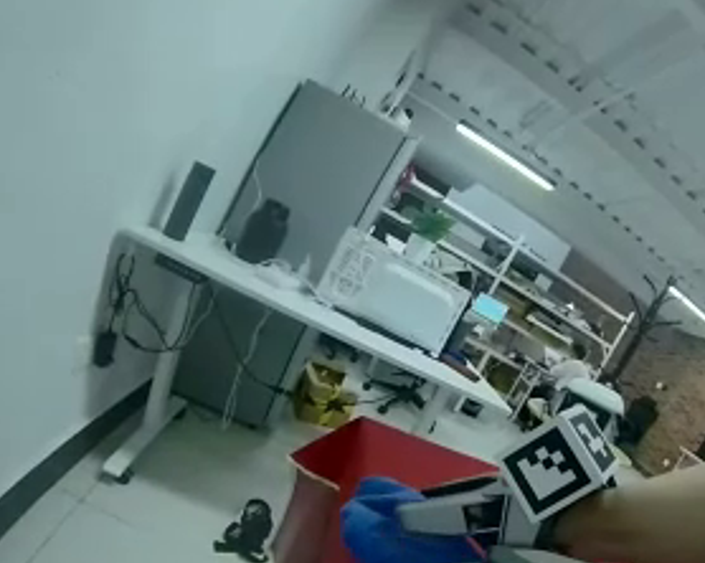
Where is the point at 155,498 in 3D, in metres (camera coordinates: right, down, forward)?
(-0.717, 0.682, 1.201)

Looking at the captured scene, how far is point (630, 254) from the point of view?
4.354 m

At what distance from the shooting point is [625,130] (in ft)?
8.850

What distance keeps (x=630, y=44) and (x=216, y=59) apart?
7.767 ft

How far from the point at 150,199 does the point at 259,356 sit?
83.4cm

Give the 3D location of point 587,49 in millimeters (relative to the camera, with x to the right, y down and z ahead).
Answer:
(1453, -1717, 2245)

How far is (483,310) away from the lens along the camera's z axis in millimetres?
3771

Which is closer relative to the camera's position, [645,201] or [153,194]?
[153,194]

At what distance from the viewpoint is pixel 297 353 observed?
1.762m

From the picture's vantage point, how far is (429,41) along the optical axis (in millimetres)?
2592

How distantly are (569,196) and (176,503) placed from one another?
4880 millimetres

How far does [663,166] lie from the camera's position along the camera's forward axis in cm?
269.0

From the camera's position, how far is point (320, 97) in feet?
5.588

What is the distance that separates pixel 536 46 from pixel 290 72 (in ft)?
6.928

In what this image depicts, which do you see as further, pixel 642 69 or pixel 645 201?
pixel 645 201

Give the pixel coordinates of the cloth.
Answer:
(363, 528)

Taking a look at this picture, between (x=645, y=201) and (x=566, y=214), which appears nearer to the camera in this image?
(x=645, y=201)

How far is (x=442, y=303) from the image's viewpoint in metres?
1.258
